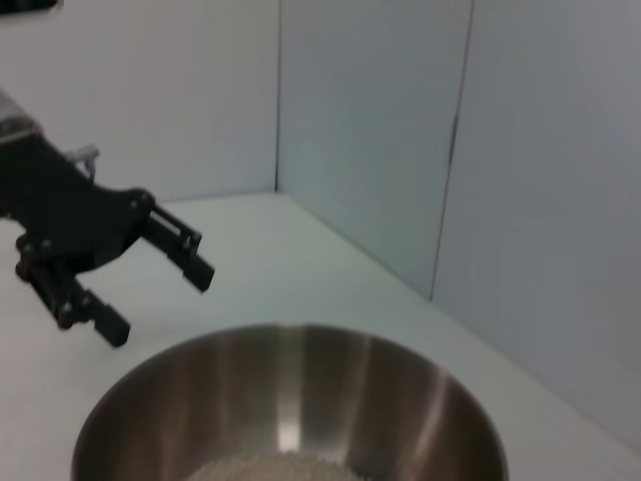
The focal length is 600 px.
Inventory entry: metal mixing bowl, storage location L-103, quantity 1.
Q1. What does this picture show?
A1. A shiny metal bowl with some pale, grainy contents sits on a white surface, with a black robotic gripper at the left and light panels behind.

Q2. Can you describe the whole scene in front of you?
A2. A shiny metal bowl stands at the bottom of the view on a white surface, and something pale and grainy is visible inside it. A black gripper with two prongs reaches in from the left. Plain, light-coloured panels enclose the area at the back and along the right.

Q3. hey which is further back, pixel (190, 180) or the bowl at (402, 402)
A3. Pixel (190, 180)

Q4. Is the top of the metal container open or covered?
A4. Open at the top.

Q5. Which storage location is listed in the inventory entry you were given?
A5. The listed storage location is L-103.

